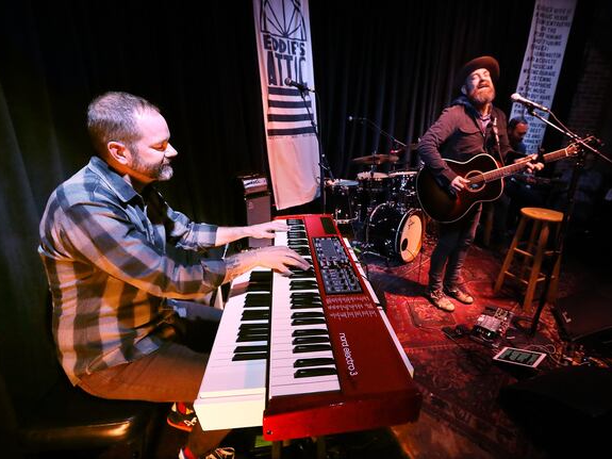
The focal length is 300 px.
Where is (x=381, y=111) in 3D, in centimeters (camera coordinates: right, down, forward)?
(118, -185, 470)

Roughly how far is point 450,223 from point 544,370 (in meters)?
1.30

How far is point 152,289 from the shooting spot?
111cm

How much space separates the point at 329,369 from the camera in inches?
37.6

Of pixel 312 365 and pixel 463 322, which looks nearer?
pixel 312 365

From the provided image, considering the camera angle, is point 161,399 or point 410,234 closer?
point 161,399

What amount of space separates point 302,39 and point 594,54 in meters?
5.62

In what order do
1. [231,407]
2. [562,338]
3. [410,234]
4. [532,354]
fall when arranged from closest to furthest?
[231,407] < [532,354] < [562,338] < [410,234]

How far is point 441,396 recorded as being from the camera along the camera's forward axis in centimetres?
203

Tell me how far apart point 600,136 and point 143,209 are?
7902 millimetres

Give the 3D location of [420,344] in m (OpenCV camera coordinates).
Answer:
(0.96, 0.96, 2.51)

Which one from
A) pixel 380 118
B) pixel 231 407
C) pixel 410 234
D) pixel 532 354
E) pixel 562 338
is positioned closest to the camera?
pixel 231 407

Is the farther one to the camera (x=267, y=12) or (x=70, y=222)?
(x=267, y=12)

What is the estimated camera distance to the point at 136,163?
1.27 metres

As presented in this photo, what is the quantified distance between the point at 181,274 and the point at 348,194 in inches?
130

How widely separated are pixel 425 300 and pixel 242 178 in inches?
91.3

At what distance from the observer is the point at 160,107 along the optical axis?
105 inches

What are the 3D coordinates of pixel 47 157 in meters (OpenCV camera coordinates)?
(-1.45, -0.41, 1.70)

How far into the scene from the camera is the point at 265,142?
12.7 ft

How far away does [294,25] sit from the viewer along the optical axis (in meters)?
3.66

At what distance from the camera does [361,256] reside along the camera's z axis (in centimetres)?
257

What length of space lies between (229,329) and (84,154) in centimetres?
167

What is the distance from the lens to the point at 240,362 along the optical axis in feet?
3.36
